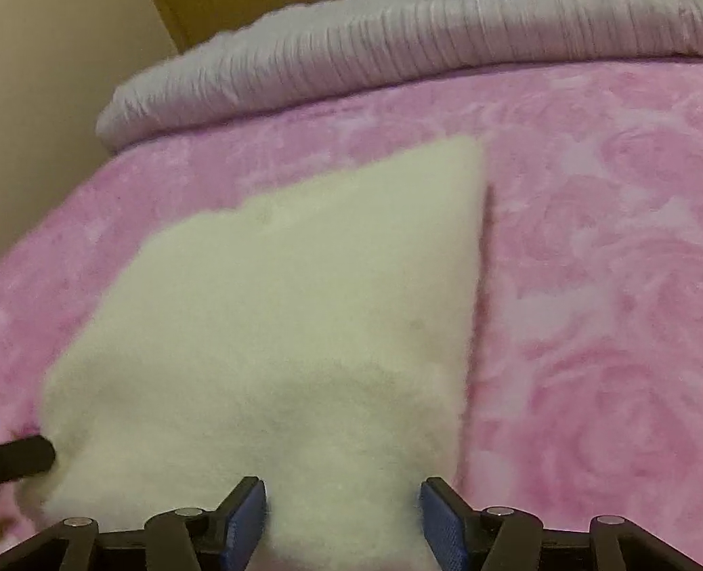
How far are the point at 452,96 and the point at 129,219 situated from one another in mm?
434

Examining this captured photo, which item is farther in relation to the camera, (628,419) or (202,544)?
(628,419)

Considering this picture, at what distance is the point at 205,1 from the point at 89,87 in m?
0.69

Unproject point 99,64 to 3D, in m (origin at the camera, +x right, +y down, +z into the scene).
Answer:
(-1.041, -0.990, 1.833)

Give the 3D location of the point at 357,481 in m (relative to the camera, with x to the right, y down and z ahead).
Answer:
(0.002, 0.055, 0.137)

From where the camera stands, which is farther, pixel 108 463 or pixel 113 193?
pixel 113 193

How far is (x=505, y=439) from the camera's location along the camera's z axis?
0.20 metres

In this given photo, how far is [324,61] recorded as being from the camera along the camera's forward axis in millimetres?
725

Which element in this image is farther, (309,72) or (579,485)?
(309,72)

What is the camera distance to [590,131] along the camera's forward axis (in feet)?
1.42

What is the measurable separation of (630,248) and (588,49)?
0.45 metres

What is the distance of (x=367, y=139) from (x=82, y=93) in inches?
69.02

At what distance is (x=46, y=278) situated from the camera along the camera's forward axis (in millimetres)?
544

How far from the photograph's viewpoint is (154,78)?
2.972 ft

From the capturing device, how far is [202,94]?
2.761 ft

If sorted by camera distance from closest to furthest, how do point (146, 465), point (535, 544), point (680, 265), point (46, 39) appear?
point (535, 544) < point (146, 465) < point (680, 265) < point (46, 39)

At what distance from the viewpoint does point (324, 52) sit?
0.72m

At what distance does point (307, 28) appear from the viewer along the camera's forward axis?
0.75 metres

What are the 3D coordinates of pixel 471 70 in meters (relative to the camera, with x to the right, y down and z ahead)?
(0.170, -0.313, 0.668)

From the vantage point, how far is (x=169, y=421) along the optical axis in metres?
0.17

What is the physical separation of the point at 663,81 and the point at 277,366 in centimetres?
59.3

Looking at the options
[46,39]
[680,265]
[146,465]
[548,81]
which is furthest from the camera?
[46,39]

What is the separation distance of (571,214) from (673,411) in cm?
18.0
